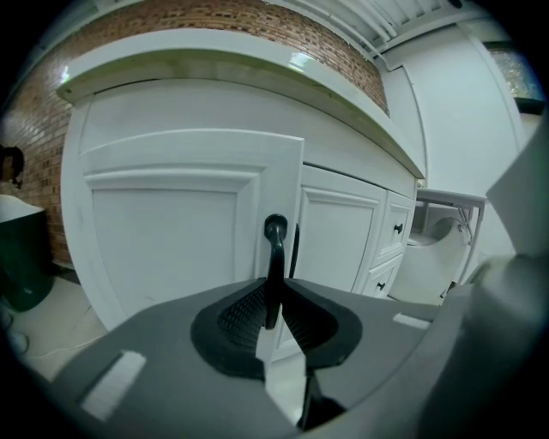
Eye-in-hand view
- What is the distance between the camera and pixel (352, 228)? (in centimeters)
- 24 cm
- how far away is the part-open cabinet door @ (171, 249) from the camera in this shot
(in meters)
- 0.14 m
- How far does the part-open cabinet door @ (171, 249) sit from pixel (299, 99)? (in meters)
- 0.27 m
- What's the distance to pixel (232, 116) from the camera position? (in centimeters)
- 13 cm
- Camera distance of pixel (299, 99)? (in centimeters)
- 15 cm
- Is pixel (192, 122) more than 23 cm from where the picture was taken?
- nope
